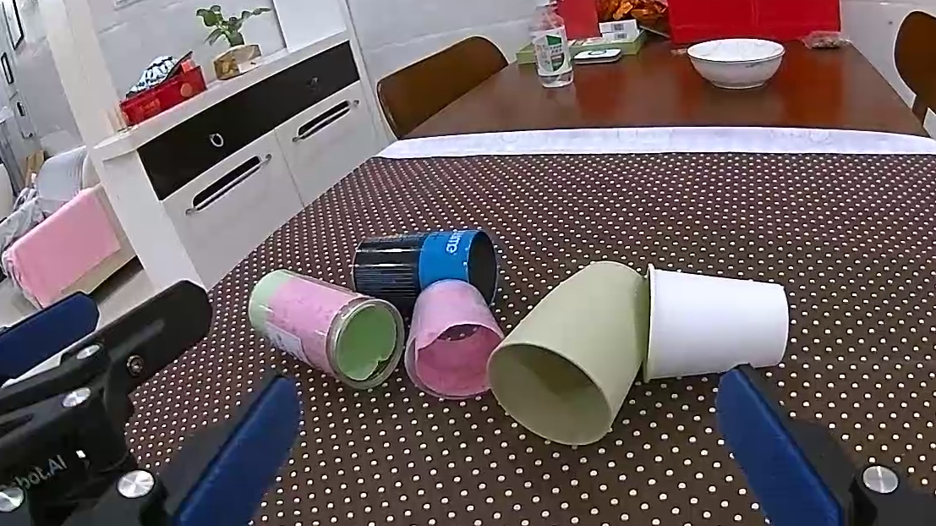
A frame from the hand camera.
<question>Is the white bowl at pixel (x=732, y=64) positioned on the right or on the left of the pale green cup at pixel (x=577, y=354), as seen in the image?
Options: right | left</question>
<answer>right</answer>
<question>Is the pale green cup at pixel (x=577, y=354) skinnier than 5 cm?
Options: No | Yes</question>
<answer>No</answer>
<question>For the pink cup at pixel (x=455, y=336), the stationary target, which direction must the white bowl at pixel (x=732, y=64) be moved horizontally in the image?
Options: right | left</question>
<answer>left</answer>
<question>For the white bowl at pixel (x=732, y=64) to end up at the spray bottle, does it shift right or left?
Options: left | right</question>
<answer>left</answer>
